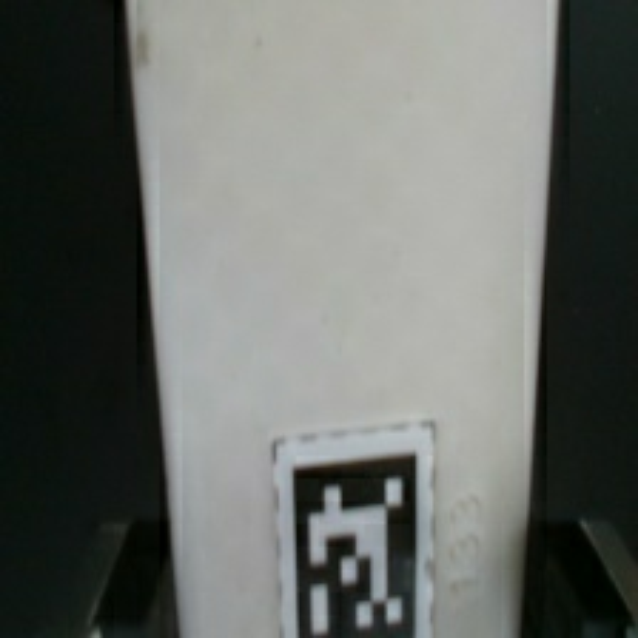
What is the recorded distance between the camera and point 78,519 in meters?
0.24

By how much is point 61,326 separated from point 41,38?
0.08 m

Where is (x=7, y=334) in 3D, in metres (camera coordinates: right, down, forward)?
(-0.155, 0.006, 0.220)

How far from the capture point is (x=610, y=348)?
0.26 m

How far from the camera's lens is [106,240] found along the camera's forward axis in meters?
0.22

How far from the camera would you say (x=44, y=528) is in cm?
23.6

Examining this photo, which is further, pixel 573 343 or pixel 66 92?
pixel 573 343

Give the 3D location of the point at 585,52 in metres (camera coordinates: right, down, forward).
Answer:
(0.136, -0.076, 0.234)

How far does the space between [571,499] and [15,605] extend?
1.032 feet

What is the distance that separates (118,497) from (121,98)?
115 millimetres

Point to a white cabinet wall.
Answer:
(328, 257)

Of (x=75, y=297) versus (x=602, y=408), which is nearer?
(x=75, y=297)

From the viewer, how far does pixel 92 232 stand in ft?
0.71

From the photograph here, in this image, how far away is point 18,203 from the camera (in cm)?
21.3

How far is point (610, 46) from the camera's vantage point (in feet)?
0.77

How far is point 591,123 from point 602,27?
1.09 inches

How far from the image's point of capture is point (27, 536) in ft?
0.77
